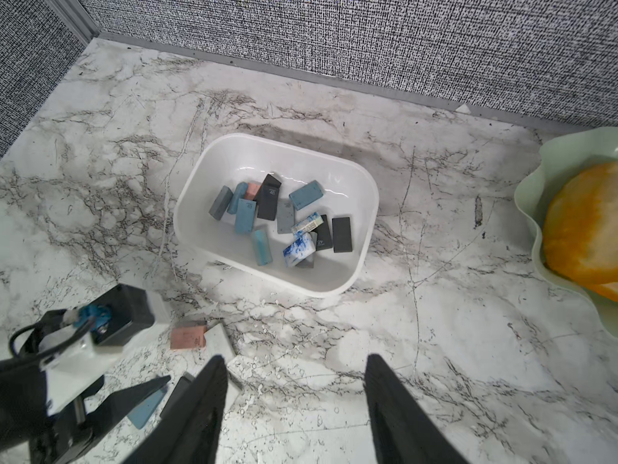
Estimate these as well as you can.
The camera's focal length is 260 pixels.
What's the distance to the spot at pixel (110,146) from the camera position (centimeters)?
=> Approx. 45.3cm
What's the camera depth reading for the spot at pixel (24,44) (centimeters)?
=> Approx. 46.2cm
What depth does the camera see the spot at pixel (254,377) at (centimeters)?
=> Approx. 32.5cm
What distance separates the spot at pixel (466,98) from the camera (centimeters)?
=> Approx. 39.4cm
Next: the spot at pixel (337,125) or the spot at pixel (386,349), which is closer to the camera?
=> The spot at pixel (386,349)
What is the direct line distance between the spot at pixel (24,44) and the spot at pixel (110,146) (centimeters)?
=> Approx. 26.5cm
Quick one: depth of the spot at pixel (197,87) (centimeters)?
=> Approx. 48.3cm
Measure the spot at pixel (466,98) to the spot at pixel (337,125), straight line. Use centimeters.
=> Approx. 19.4cm
